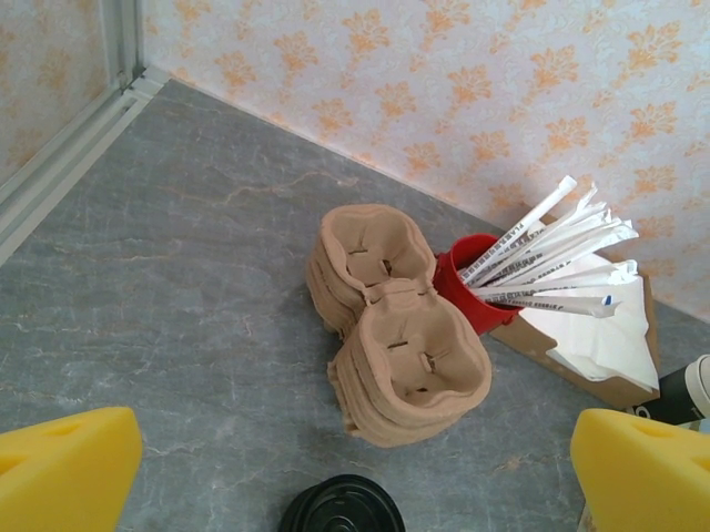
Does a forward translation of 0.1 m leave the gripper's fingertips short of the point level with the red cup? Yes or no?
Yes.
Are the gripper's fingertips right or left of the pulp cup carriers from this viewpoint?
Left.
In terms of horizontal position, does the gripper sit left of the red cup? Yes or no?
Yes.
